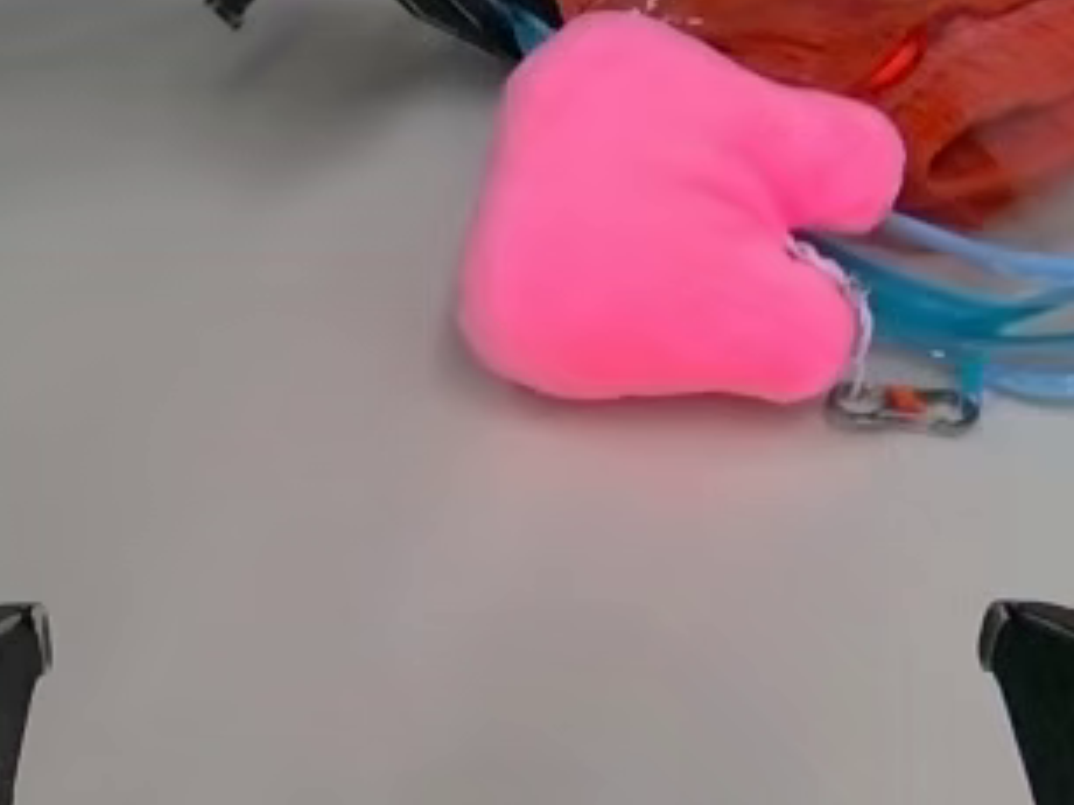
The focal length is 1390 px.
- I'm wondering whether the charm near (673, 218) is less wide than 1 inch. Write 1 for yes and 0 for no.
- 0
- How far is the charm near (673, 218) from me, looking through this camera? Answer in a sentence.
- Seen from the camera, the charm near (673, 218) lies at a depth of 29.6 centimeters.
